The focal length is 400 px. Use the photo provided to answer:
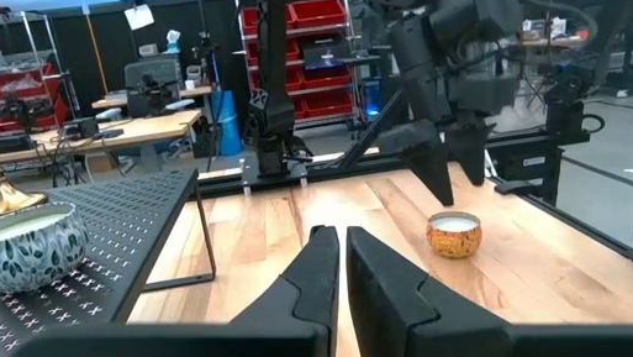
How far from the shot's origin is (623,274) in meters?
0.399

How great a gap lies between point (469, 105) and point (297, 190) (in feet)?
1.256

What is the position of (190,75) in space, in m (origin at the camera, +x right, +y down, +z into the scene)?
(-1.395, -1.135, 4.385)

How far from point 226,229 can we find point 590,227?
1.601 ft

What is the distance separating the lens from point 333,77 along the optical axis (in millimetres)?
4774

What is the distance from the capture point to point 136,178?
427 mm

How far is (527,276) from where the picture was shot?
1.363ft

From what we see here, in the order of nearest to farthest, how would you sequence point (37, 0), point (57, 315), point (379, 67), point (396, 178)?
1. point (57, 315)
2. point (396, 178)
3. point (379, 67)
4. point (37, 0)

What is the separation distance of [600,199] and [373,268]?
103.91 inches

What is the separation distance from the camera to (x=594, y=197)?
7.345 feet

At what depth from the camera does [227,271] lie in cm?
49.2

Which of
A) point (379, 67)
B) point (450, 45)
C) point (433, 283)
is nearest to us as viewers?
point (433, 283)

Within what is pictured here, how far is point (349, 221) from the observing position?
586 millimetres

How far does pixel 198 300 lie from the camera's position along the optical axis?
438 millimetres

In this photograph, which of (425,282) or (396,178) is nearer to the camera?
(425,282)

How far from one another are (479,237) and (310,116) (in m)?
4.544

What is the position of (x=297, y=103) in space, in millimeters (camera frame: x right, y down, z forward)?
(-228, -916, 4868)

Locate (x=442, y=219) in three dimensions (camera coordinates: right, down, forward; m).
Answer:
(0.153, 0.049, 0.490)

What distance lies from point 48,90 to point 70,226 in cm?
419.5

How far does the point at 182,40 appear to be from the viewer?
14.013 feet

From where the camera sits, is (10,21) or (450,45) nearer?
(450,45)

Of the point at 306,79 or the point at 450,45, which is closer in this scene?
the point at 450,45

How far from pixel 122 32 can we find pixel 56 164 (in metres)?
2.540
